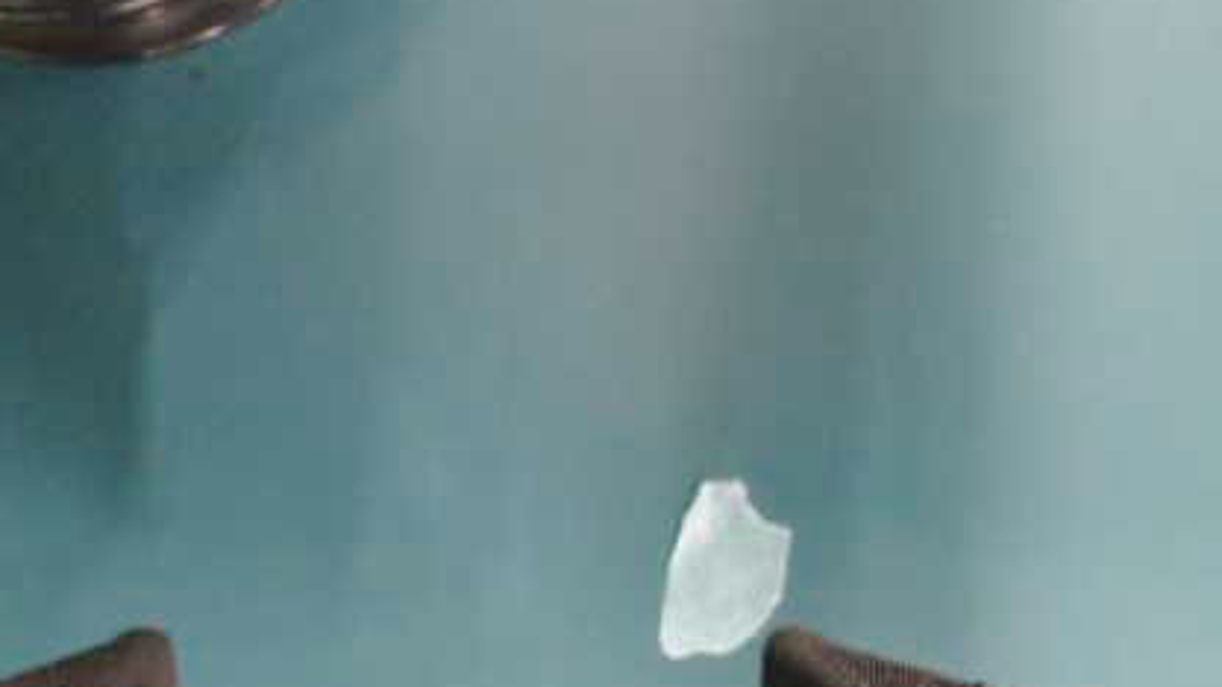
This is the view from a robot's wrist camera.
Give me the width of the small pale scrap, please. Report lengths in centimetres. Answer in a sentence.
Answer:
I'd put it at 1.2 cm.
What distance is the small pale scrap from the camera at (centimetres)? Tell me briefly.
Answer:
Depth: 18.7 cm.
Compute the real length of the small pale scrap. Report lengths in centimetres. Answer in a sentence.
Answer:
It's about 1.7 cm long.
